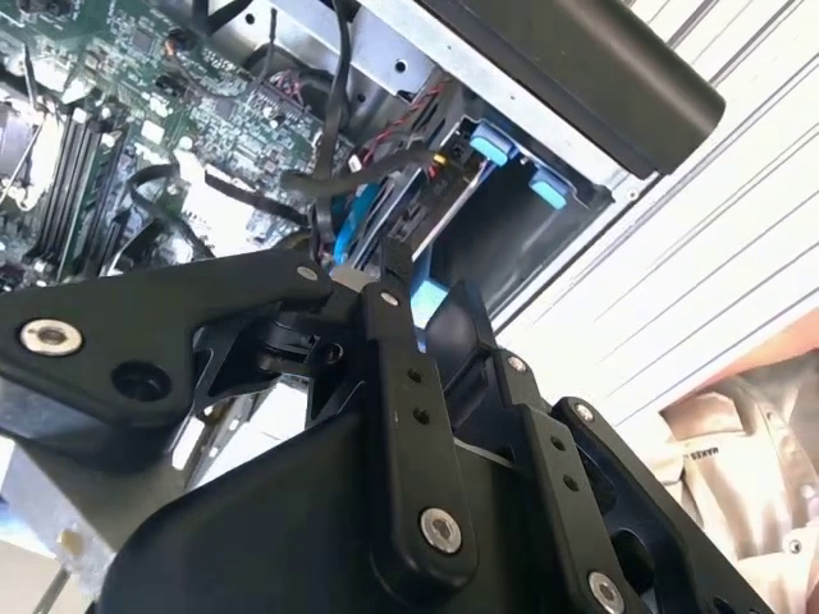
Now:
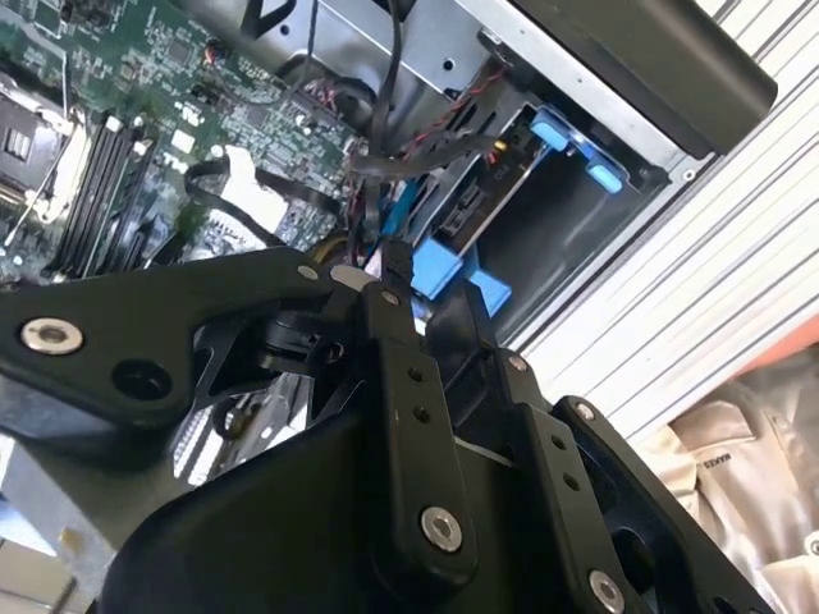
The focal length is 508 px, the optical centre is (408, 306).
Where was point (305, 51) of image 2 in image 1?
[269, 43]
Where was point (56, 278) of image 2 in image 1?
[37, 264]
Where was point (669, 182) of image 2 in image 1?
[613, 200]
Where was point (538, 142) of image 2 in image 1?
[479, 156]
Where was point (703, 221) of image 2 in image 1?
[688, 219]
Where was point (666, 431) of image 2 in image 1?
[654, 421]
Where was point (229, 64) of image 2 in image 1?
[193, 55]
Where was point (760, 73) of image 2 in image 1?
[707, 89]
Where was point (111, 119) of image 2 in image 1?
[78, 111]
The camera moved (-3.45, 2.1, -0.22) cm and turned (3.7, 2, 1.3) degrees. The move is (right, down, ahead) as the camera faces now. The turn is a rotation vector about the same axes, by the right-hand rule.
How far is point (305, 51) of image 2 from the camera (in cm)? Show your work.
Match in image 1: (269, 43)
Lens distortion: small
Corrected for the turn = (269, 43) rotated by (-3.7, -2, -1.3) degrees = (249, 84)
Shift in x = 249 − 305 = -56 px
Pixels from centre = 249 − 408 = -159 px
Depth = (focal length × move right − pixels from centre × move ahead) ÷ shift = (508 × (-3.45) − (-159) × (-0.22)) ÷ (-56) = (-1752.6 − 34.98) ÷ (-56) = -1787.58 ÷ (-56) = 31.9 cm
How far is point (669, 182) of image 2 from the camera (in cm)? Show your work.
Match in image 1: (613, 200)
Lens distortion: small
Corrected for the turn = (613, 200) rotated by (-3.7, -2, -1.3) degrees = (588, 231)
Shift in x = 588 − 669 = -81 px
Pixels from centre = 588 − 408 = 180 px
Depth = (focal length × move right − pixels from centre × move ahead) ÷ shift = (508 × (-3.45) − 180 × (-0.22)) ÷ (-81) = (-1752.6 − (-39.6)) ÷ (-81) = -1713 ÷ (-81) = 21.1 cm
